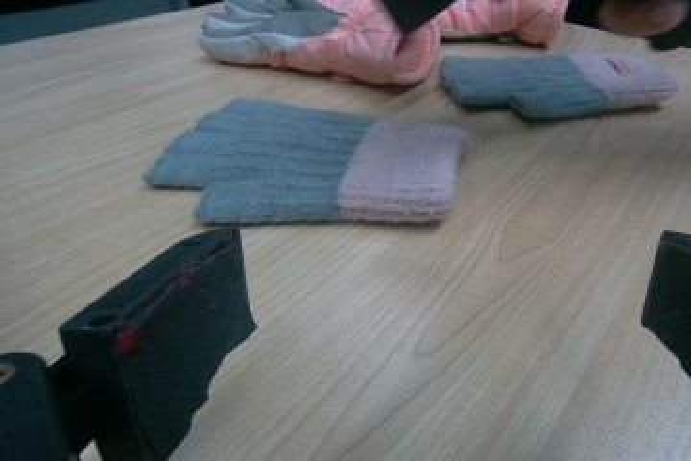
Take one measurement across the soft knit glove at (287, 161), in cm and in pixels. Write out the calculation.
True span ≈ 15.5 cm
Edges: (156, 161), (455, 161)
Apparent span = 455 - 156 = 299 px
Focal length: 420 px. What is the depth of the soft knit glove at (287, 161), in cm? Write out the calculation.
Distance = focal length · true span / apparent span = 420 · 15.5 / 299 = 21.8 cm
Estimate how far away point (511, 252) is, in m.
0.181
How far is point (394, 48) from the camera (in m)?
0.276
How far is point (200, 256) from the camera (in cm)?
7.9
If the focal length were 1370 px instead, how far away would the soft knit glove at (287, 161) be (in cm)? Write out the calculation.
Distance = focal length · true span / apparent span = 1370 · 15.5 / 299 = 71.0 cm
